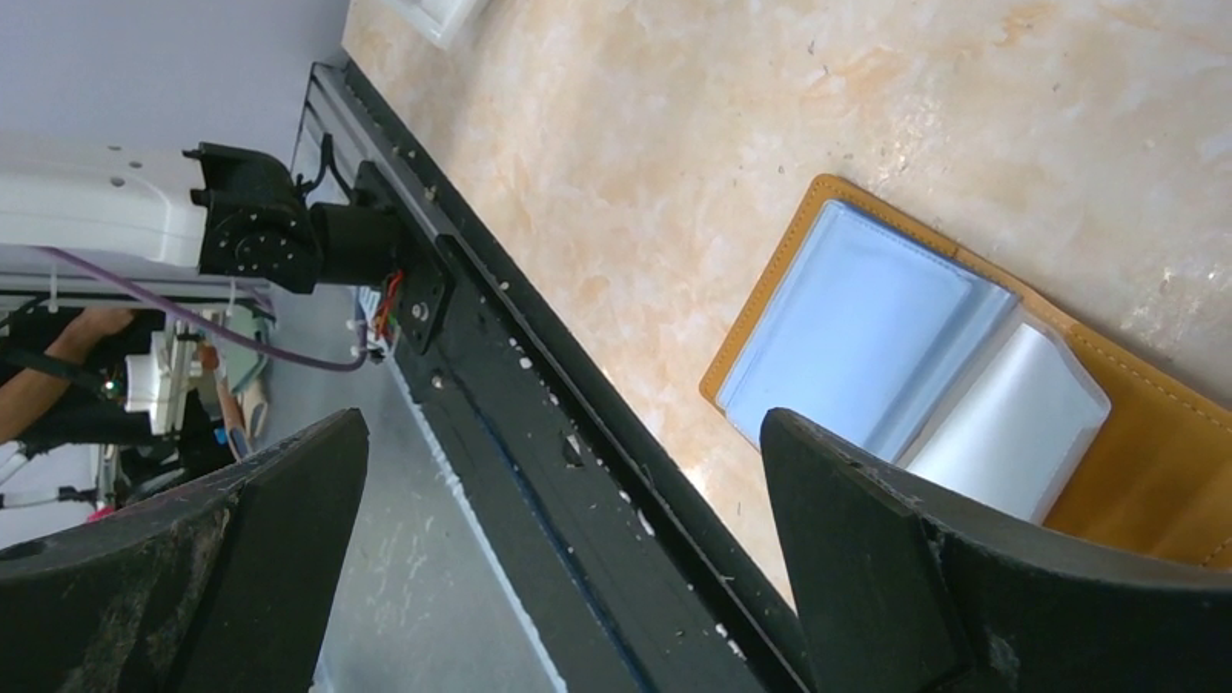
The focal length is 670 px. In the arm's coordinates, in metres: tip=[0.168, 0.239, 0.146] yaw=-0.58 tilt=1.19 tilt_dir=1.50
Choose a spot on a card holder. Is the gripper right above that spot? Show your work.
Card holder: at (1143, 504)
Spot straight below the gripper: (850, 405)
Offset right in the image ≈ 0.081 m
Offset up in the image ≈ -0.021 m
Image right, in the arm's axes = (cos(yaw), sin(yaw)) = (cos(-0.58), sin(-0.58)) = (0.836, -0.548)
Image up, in the arm's axes = (-sin(yaw), cos(yaw)) = (0.548, 0.836)
Move = offset right × image right + offset up × image up = 0.081 × (0.836, -0.548) + (-0.021) × (0.548, 0.836) = (0.056, -0.062) m
Target = tip + move = (0.168, 0.239) + (0.056, -0.062) = (0.224, 0.177) m
Length of the move = √(0.056² + (-0.062)²) = 0.084 m
Lined up (within 0.02 m)? 0.084 ≥ 0.02, so no
